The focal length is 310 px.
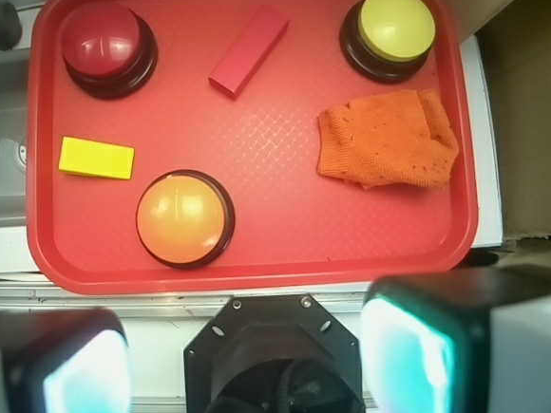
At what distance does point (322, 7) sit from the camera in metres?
0.305

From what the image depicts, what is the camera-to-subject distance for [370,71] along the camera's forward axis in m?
0.294

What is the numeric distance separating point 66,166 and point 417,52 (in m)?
0.325

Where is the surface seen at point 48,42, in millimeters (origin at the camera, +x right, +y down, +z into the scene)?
(-215, -159, 269)

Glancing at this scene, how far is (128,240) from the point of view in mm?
273

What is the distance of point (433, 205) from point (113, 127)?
1.016ft

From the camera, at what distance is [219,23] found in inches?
11.60

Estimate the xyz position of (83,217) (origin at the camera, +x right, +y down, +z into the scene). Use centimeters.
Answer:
(-17.5, 1.0, 26.9)

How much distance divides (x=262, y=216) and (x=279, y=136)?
3.01 inches

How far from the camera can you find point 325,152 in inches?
11.46

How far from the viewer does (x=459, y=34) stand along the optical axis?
0.301 metres

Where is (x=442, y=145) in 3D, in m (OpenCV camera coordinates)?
(0.152, -0.056, 0.293)

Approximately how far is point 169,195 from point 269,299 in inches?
4.79

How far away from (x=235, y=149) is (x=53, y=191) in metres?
0.173

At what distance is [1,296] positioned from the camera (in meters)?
0.267

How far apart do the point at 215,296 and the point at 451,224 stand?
0.233 metres

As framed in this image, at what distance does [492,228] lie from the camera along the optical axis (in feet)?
1.047

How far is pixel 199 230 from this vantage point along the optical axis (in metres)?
0.247
